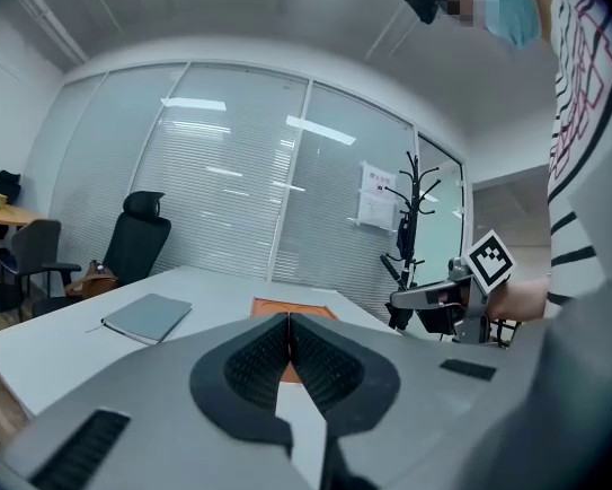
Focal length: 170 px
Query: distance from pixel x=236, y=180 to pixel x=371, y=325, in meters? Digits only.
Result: 1.086
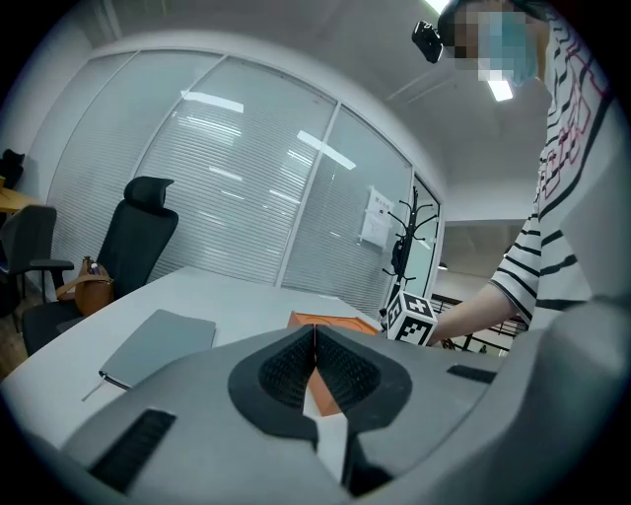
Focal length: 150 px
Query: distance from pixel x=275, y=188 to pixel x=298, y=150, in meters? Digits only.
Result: 0.339
